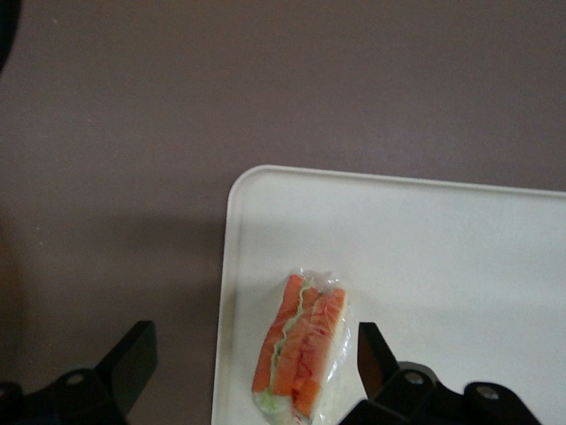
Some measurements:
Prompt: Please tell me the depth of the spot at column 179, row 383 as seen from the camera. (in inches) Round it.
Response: ~12 in

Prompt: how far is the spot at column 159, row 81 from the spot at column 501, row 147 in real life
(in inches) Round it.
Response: ~12 in

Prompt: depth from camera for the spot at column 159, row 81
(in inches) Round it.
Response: ~12 in

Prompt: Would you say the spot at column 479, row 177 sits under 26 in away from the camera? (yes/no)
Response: Yes

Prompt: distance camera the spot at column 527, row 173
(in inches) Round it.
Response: ~11 in

